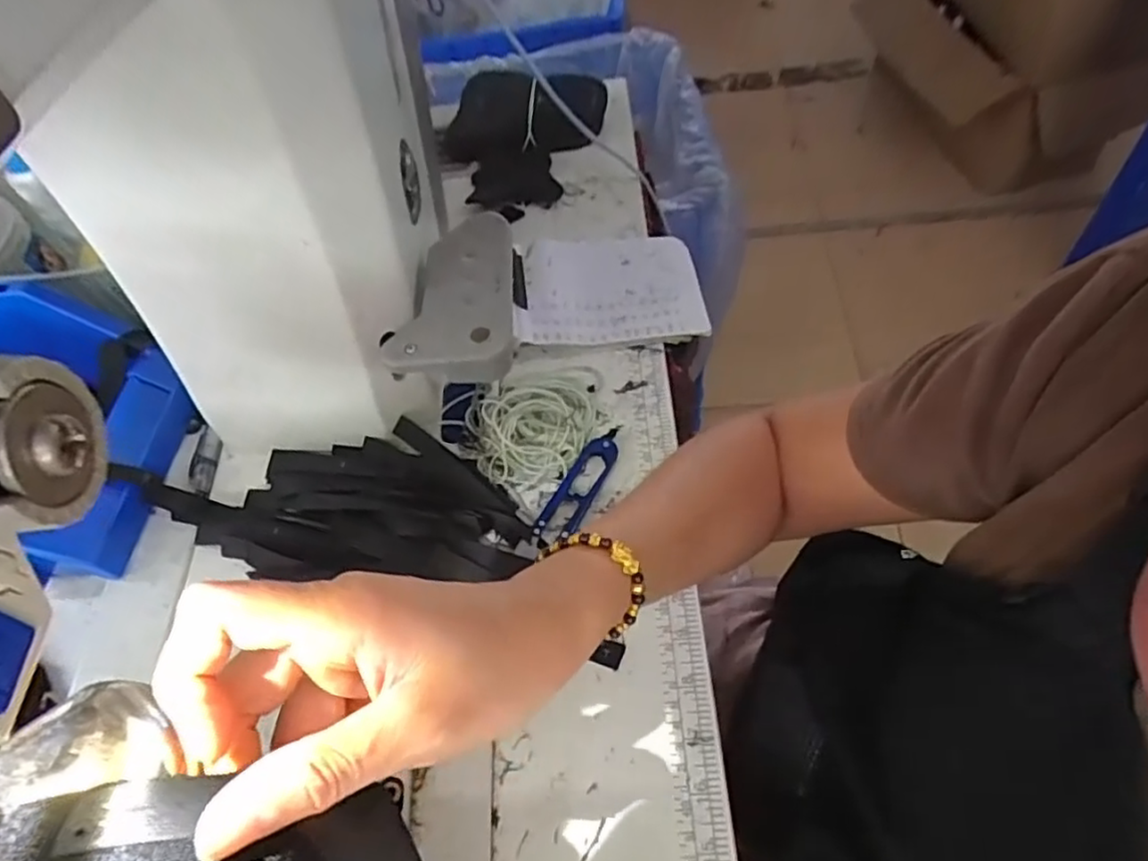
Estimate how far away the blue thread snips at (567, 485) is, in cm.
41.6
